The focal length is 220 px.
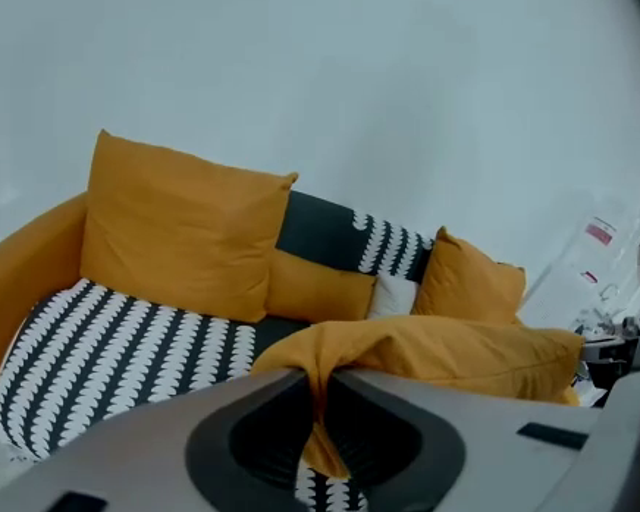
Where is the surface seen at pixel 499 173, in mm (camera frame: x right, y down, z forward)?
(657, -297, 656)

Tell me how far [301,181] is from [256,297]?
0.350m

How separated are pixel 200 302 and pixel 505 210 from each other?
109.9 centimetres

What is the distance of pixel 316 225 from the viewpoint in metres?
0.620

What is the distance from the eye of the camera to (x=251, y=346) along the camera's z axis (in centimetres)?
46.8

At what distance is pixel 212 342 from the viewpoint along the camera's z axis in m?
0.439

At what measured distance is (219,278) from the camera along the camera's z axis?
45.6 cm

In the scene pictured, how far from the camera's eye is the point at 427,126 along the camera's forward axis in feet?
1.863

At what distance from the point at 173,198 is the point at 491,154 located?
946 millimetres

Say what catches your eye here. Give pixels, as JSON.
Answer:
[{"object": "cushion", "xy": [448, 352]}]

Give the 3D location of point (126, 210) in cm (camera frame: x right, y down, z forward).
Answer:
(-41.8, -9.8, 38.3)

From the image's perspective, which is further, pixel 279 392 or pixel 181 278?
pixel 181 278

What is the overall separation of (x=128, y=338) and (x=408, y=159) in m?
0.858

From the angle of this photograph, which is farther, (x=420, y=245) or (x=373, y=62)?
(x=420, y=245)

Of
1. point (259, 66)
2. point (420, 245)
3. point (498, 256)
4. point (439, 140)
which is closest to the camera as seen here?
point (259, 66)

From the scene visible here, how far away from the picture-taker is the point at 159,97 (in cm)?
43.5

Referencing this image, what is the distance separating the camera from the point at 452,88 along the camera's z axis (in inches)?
19.94

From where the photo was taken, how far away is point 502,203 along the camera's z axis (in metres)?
0.721
